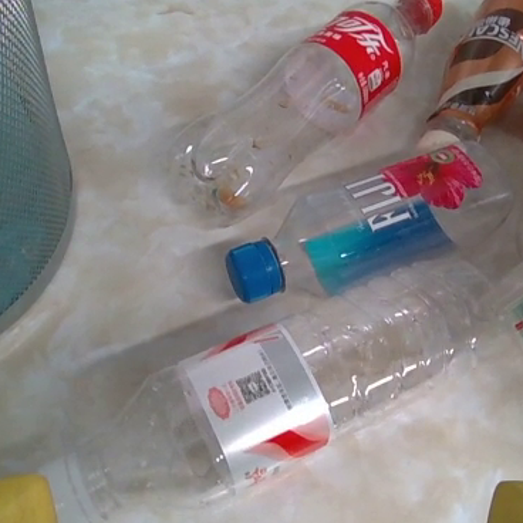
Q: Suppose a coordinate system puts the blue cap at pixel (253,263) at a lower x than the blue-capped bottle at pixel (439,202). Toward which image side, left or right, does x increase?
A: right
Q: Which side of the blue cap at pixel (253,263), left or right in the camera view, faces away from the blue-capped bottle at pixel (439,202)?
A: left
